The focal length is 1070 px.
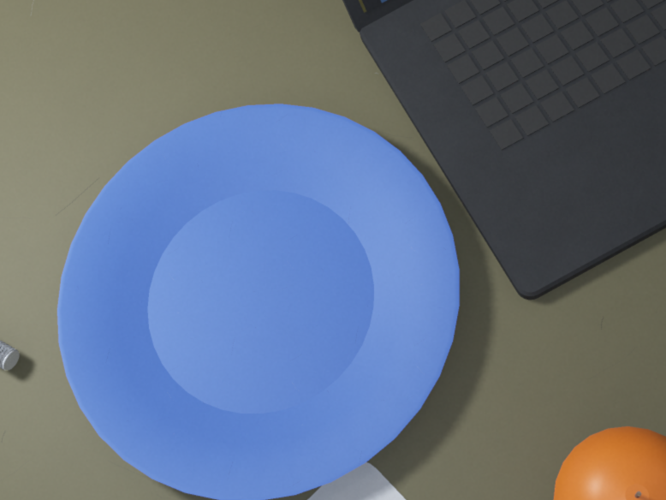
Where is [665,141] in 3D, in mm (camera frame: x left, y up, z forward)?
(-211, 69, 679)

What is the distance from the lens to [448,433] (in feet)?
2.15

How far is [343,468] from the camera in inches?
25.08

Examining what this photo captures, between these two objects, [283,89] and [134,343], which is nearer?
[134,343]

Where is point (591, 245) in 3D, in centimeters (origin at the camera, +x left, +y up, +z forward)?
(-16.1, 0.3, 66.5)

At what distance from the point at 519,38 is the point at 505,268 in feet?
0.53

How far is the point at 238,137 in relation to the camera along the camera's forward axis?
0.73 metres

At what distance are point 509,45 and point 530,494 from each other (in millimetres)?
295

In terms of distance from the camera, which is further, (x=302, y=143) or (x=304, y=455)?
(x=302, y=143)

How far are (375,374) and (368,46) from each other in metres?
0.23

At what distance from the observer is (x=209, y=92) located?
2.500 ft

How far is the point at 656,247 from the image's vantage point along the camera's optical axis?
2.198ft

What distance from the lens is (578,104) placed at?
0.70 metres

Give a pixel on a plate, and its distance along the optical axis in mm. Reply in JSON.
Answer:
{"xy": [258, 302], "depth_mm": 699}

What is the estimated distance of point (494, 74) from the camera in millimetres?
713

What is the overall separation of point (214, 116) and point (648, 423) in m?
0.34

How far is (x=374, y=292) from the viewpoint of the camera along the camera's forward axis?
0.69 metres

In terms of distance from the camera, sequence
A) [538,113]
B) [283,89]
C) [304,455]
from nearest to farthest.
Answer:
[304,455], [538,113], [283,89]
